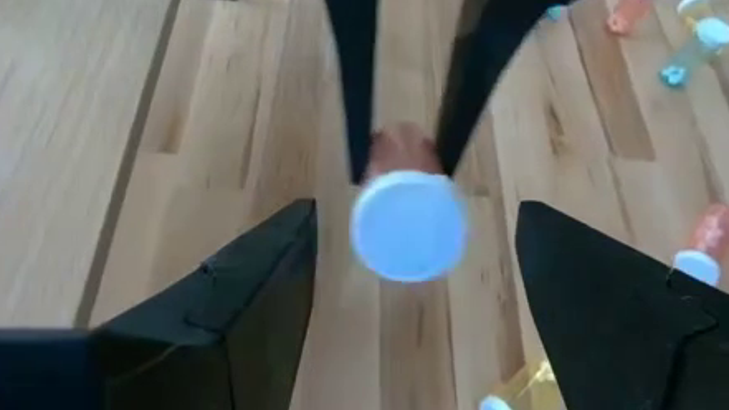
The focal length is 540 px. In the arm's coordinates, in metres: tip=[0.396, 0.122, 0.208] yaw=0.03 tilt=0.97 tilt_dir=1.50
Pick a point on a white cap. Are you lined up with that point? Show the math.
White cap: at (410, 210)
Going straight down, the gripper lands at: (411, 259)
Gap right in the picture ~ -0.001 m
Gap up in the picture ~ 0.009 m
Picture right, in the arm's axes = (cos(yaw), sin(yaw)) = (cos(0.03), sin(0.03)) = (1.000, 0.030)
Picture up, in the arm's axes = (-sin(yaw), cos(yaw)) = (-0.030, 1.000)
Move = gap right * picture right + gap up * picture up = -0.001 * (1.000, 0.030) + 0.009 * (-0.030, 1.000) = (-0.001, 0.009) m
New position = tip + move = (0.396, 0.122) + (-0.001, 0.009) = (0.395, 0.131) m
Distance to move = sqrt((-0.001)**2 + 0.009**2) = 0.009 m
Lined up (within 0.02 m)? 0.009 < 0.02, so yes
